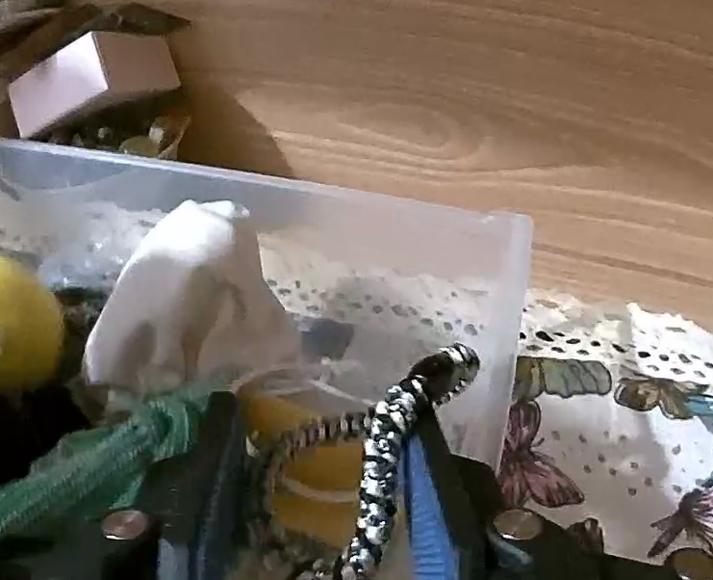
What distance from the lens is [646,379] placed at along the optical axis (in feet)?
0.722

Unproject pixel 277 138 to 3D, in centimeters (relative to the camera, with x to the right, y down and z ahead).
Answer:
(-4.5, -8.8, 33.5)

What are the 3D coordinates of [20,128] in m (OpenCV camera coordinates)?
(-0.183, -0.088, 0.280)

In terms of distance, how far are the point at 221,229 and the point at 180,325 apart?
0.103 ft

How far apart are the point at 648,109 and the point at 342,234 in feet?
0.553

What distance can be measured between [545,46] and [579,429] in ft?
0.574

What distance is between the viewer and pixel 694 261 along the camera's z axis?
30.0cm

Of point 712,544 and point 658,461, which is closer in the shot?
point 712,544

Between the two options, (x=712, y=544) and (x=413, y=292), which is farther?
(x=413, y=292)

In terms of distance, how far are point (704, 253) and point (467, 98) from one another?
0.527ft

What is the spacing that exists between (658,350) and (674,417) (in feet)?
0.103

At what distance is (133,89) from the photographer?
28.0cm

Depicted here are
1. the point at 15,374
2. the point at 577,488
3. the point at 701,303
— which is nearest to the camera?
the point at 15,374

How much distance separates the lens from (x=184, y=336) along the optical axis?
0.170m

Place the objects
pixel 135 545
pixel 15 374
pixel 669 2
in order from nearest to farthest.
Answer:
pixel 135 545 < pixel 15 374 < pixel 669 2

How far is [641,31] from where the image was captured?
23.8cm

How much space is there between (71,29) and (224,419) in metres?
0.255

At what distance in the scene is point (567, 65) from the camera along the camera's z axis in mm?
261

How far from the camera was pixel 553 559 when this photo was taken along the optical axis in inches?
2.90

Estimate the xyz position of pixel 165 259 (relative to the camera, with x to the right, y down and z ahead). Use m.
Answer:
(-0.057, -0.009, 0.171)

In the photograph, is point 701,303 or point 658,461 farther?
point 701,303

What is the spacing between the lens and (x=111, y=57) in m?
0.264

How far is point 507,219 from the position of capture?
0.191 meters
